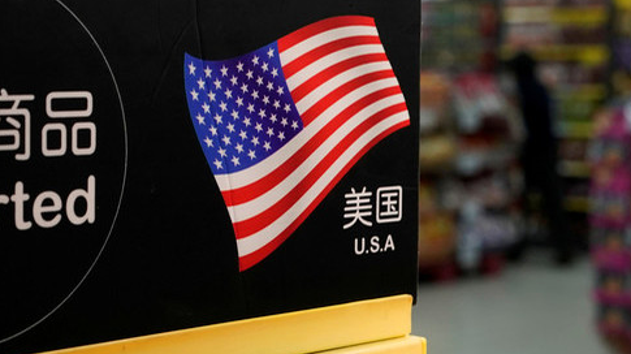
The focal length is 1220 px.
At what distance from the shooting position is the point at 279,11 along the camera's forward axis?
139 centimetres

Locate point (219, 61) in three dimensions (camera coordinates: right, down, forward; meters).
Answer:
(-0.11, -0.13, 1.35)

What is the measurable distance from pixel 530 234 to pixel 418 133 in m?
9.83

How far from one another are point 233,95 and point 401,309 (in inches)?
14.3

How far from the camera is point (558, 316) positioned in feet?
26.8

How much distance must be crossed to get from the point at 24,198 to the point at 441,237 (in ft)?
27.6

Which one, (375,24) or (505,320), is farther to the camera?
(505,320)

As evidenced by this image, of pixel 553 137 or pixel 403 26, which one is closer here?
pixel 403 26

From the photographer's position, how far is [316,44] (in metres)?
1.43

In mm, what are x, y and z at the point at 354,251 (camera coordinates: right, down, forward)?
(47, 90, 1475)

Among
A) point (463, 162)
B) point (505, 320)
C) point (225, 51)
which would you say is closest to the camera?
point (225, 51)

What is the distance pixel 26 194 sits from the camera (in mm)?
1209

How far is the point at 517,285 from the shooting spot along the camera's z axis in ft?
31.0

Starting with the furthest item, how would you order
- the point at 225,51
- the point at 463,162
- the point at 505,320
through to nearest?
the point at 463,162 > the point at 505,320 > the point at 225,51

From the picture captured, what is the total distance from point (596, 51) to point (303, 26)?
33.5 ft

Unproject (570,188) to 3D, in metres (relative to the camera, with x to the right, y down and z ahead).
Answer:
(2.38, 0.10, 11.35)

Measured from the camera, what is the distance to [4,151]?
46.9 inches

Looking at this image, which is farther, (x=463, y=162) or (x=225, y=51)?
(x=463, y=162)

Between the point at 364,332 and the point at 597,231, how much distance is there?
199 inches

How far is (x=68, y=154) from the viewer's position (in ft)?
4.07

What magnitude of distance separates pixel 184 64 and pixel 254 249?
225 millimetres

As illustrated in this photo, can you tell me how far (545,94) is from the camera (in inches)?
394

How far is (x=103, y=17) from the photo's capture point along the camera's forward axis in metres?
1.25
